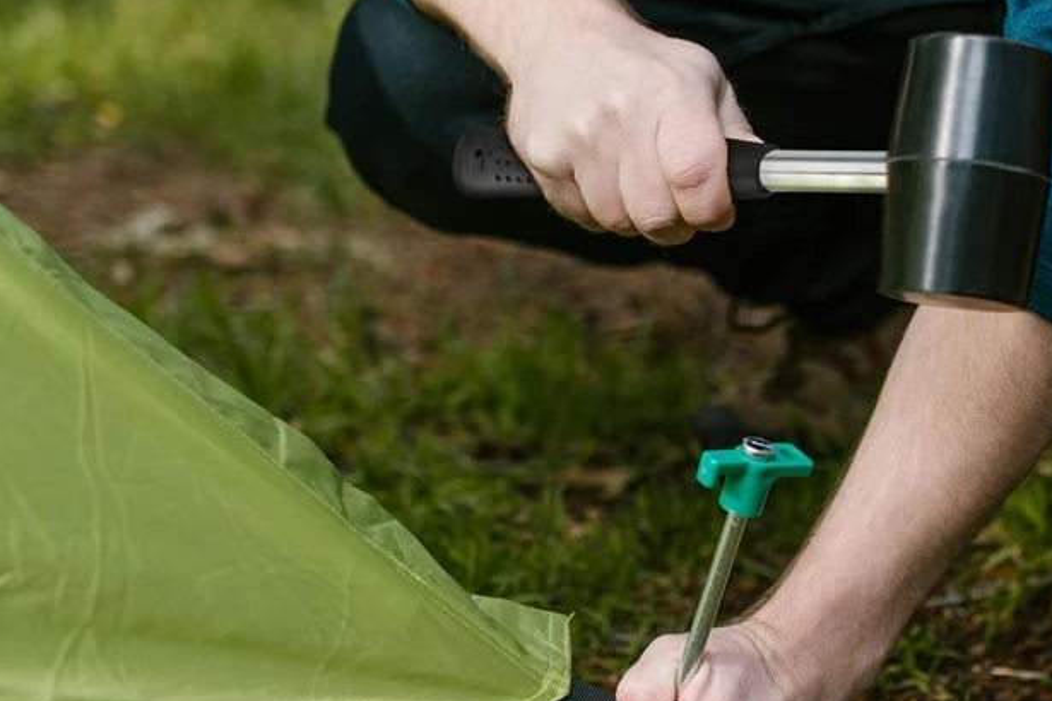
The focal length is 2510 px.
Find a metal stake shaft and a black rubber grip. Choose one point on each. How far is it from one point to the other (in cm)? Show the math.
Metal stake shaft: pixel (710, 597), depth ≈ 91.7 cm
Black rubber grip: pixel (514, 176), depth ≈ 100.6 cm
Difference in the image plane ≈ 18.1 cm
Depth difference = 100.6 - 91.7 = 8.9 cm
Total distance = sqrt(difference in the image plane^2 + depth difference^2) = sqrt(18.1^2 + 8.9^2) = 20.2 cm
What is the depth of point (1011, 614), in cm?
118.0
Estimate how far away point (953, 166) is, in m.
0.84
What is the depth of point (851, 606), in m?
0.96
